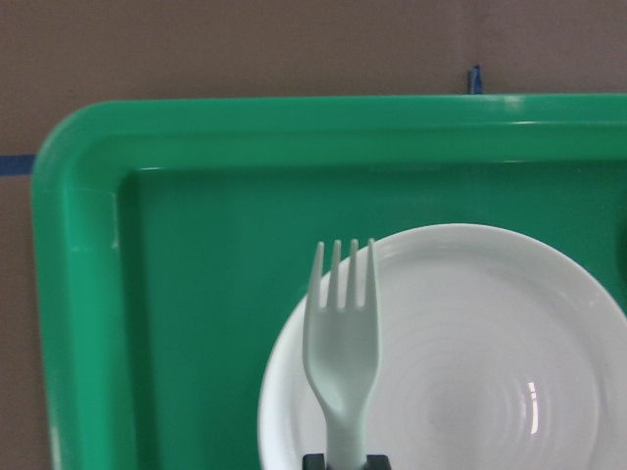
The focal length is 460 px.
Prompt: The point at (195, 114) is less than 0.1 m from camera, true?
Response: no

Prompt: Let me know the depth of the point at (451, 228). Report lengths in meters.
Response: 0.209 m

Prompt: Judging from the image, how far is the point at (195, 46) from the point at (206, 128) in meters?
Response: 0.058 m

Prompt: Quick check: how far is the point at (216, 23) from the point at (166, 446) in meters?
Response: 0.206 m

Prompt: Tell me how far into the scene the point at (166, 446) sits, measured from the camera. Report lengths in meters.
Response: 0.218 m

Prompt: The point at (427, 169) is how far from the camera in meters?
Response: 0.227 m

